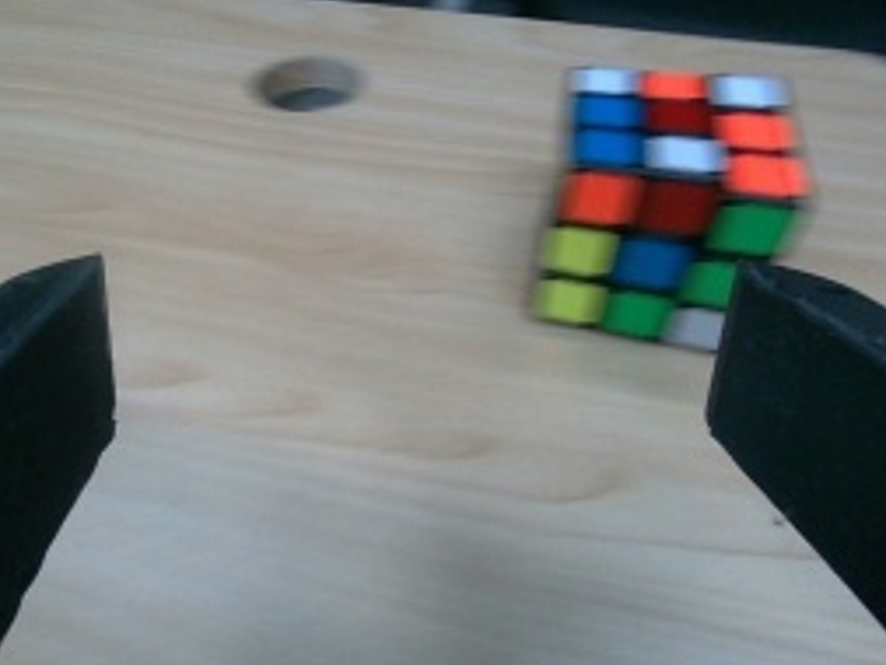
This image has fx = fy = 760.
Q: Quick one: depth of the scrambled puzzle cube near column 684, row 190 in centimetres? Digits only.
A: 18.2
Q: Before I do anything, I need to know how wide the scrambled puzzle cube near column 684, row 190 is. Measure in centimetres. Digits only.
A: 5.4
